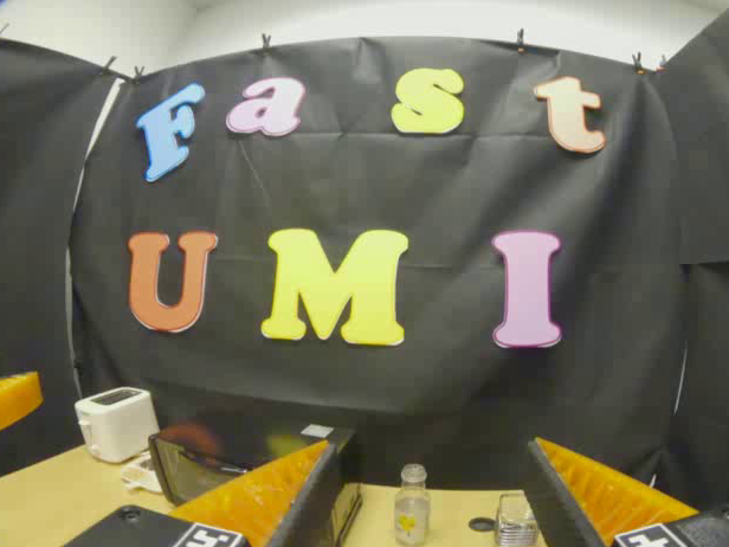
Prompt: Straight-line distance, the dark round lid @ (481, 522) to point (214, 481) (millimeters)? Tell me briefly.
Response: The vector from the dark round lid @ (481, 522) to point (214, 481) has a length of 487 millimeters.

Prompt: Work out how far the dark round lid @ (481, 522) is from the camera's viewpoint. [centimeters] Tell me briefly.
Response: From the viewpoint of this photo, the dark round lid @ (481, 522) is 53.8 centimeters away.

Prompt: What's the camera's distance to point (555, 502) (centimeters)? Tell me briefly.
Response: Point (555, 502) sits 8.6 centimeters from the camera.

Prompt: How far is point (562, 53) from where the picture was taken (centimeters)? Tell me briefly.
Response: From the viewpoint of this photo, point (562, 53) is 87.1 centimeters away.

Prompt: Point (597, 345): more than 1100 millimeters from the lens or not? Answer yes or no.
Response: no

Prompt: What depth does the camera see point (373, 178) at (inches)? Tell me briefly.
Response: The range from the camera to point (373, 178) is 36.3 inches.

